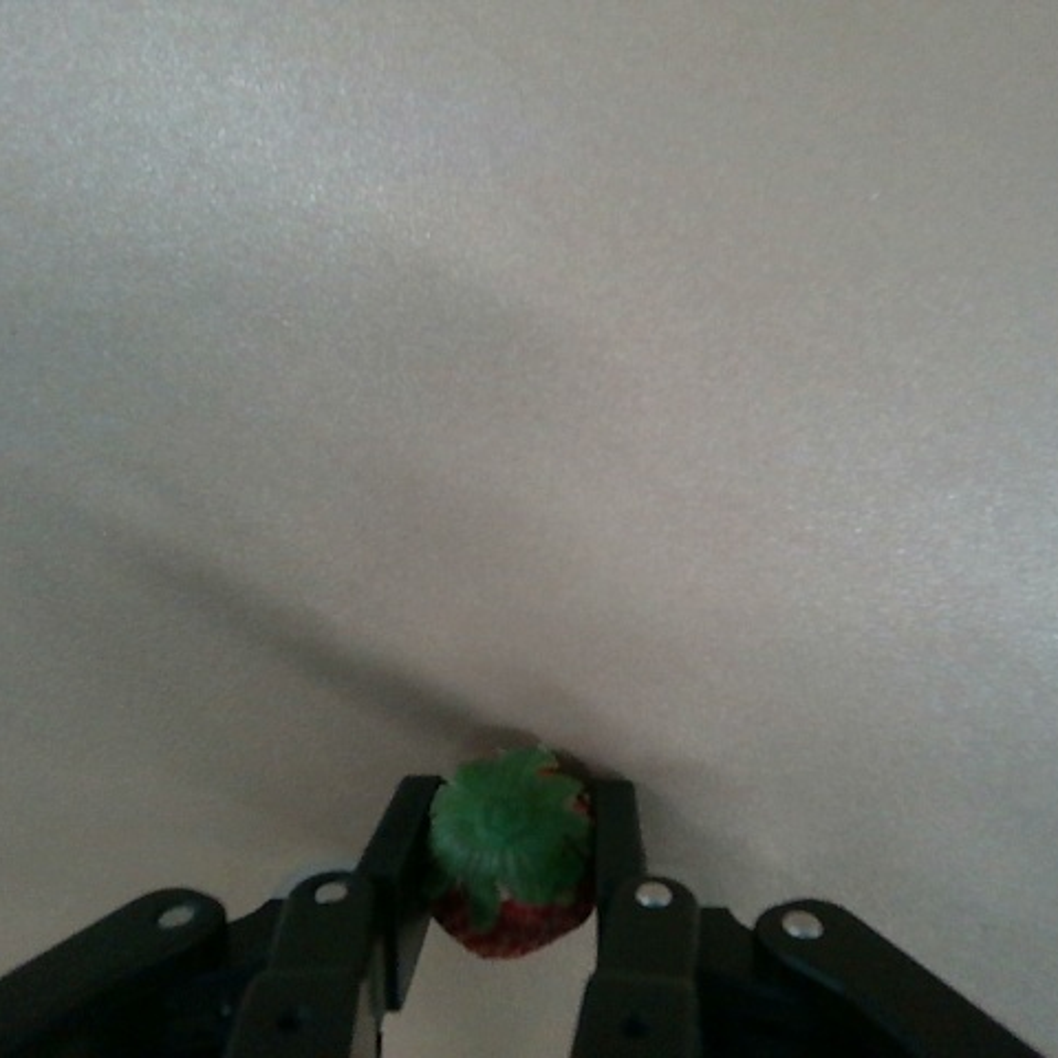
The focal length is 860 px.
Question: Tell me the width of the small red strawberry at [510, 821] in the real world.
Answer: around 1.0 inches

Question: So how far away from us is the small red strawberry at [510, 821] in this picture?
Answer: around 5.3 inches

